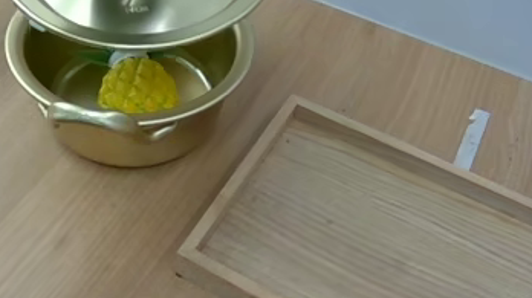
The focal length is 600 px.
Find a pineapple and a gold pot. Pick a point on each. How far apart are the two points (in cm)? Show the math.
Pineapple: pixel (136, 87), depth ≈ 39.1 cm
Gold pot: pixel (51, 64), depth ≈ 43.4 cm
Offset in the image plane ≈ 7.0 cm
Depth offset = 43.4 - 39.1 = 4.3 cm
Total distance = √(offset in the image plane² + depth offset²) = √(7.0² + 4.3²) = 8.2 cm
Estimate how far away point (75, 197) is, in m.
0.402
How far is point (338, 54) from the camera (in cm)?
49.9
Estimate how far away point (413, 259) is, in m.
0.371
